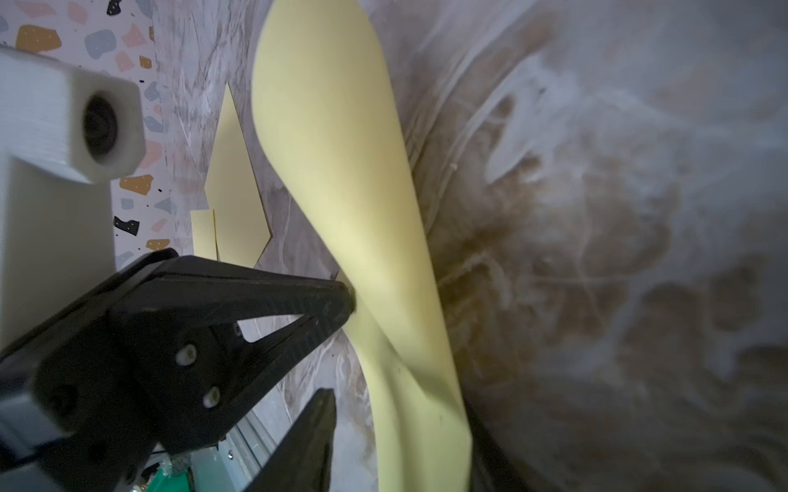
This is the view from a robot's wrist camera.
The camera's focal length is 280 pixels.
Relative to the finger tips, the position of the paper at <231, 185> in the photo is higher.
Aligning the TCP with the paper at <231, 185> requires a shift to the left.
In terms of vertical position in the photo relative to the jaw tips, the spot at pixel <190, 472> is further down.
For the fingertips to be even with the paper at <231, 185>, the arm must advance 19 cm.
